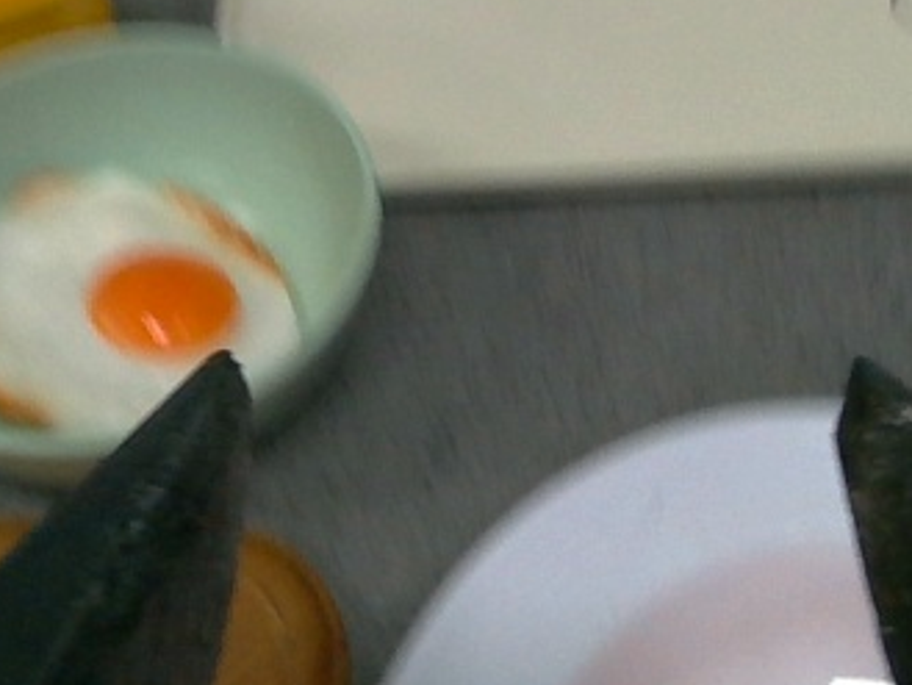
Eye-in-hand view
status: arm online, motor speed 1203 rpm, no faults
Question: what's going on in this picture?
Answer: a dark two-fingered gripper is over a grey surface with a fried egg in a light green bowl, part of a round whitish dish, and something round and orange-brown at the bottom left.

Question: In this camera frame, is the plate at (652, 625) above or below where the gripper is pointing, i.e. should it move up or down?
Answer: Shift down, then it points at the plate at (652, 625).

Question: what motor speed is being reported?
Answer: the motor speed is 1203 rpm.

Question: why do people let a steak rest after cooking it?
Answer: resting helps the meat hold on to its juices when it's cut.

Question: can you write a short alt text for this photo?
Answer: gripper's view of a fried egg in a pale green bowl beside a whitish dish.

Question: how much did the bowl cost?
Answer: can't tell from the photo

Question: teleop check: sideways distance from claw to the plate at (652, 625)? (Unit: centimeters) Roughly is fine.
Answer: 4 cm right, roughly.

